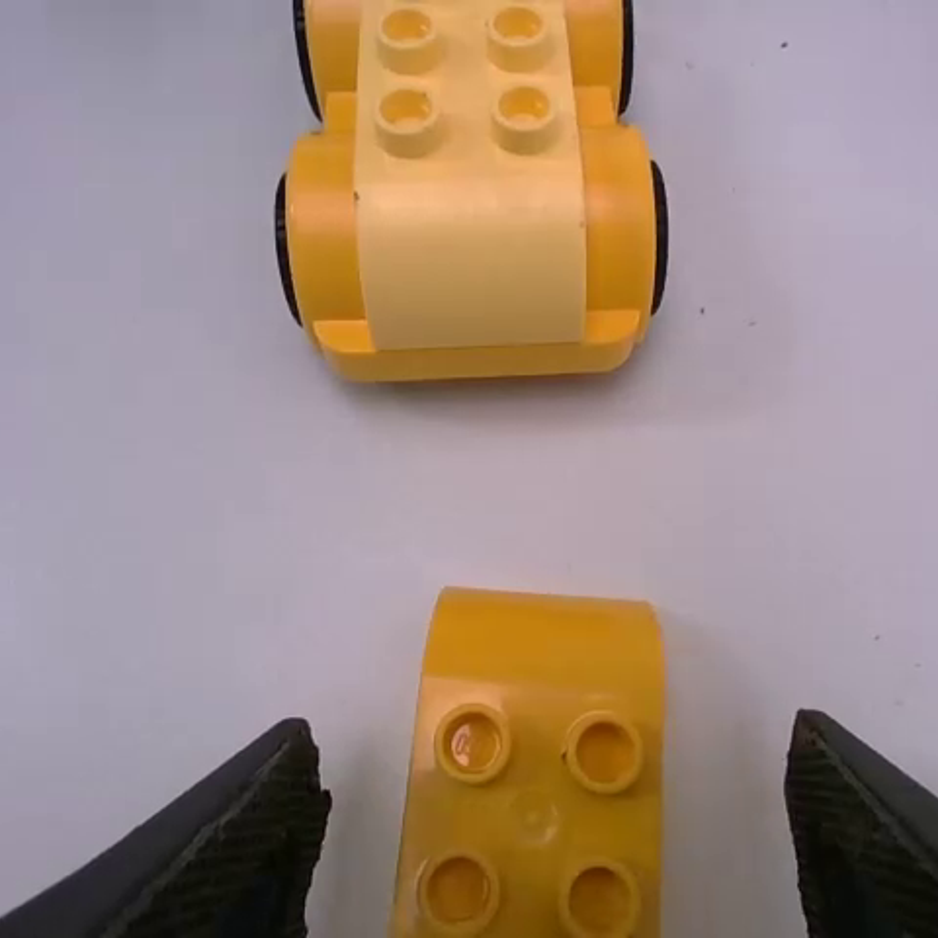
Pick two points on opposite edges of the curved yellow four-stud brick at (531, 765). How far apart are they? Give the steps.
True size: about 3.1 cm
Edge pixels: (410, 762), (660, 770)
Size in the image = sqrt((660 - 410)^2 + (770 - 762)^2) = 250 px
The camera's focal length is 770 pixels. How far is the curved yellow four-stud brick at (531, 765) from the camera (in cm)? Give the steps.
Distance = focal length * true size / size in the image = 770 * 3.1 / 250 = 9.5 cm
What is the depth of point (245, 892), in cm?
7.7
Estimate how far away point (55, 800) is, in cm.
11.2
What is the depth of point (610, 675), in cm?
9.8
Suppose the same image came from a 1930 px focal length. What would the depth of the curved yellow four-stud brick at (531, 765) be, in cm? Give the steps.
Distance = focal length * true size / size in the image = 1930 * 3.1 / 250 = 23.9 cm
